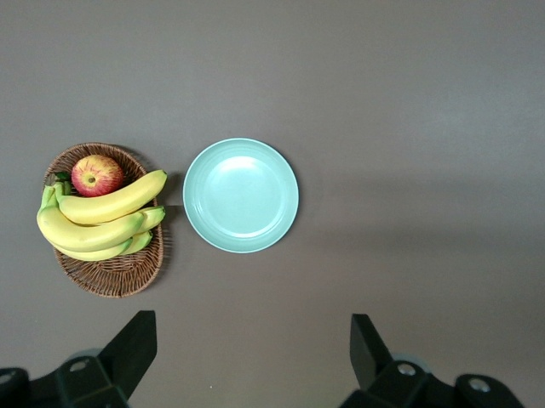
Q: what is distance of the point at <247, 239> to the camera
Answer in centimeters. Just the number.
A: 58.9
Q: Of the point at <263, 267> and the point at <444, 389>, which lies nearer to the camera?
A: point at <444, 389>
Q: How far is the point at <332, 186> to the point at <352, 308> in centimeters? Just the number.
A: 23.1
